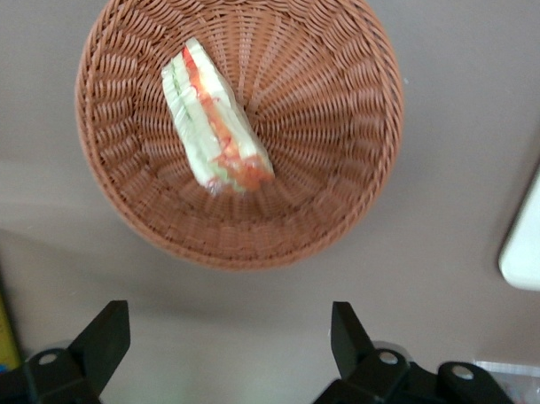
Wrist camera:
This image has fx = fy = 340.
Work out how far the gripper fingertips are from the basket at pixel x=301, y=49.
Answer:
25.1 cm.
